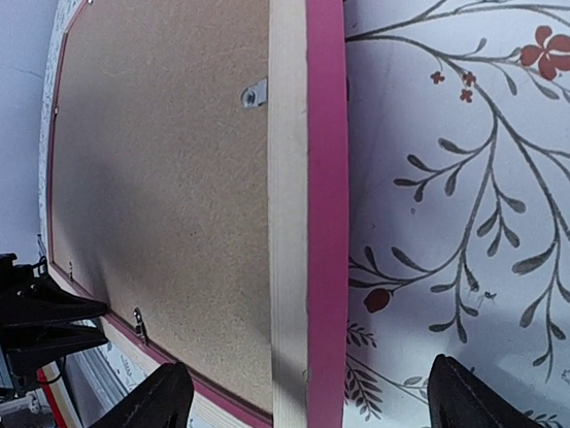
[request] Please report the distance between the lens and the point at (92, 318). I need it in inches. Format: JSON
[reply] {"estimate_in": 8.6}
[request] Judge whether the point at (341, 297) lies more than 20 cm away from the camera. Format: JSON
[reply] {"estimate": false}
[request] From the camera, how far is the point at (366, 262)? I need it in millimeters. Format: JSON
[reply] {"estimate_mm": 116}
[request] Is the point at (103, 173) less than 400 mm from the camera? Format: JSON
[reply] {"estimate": true}
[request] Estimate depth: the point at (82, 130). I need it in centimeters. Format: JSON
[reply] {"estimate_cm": 27.1}
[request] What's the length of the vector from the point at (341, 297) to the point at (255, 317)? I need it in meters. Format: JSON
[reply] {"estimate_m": 0.042}
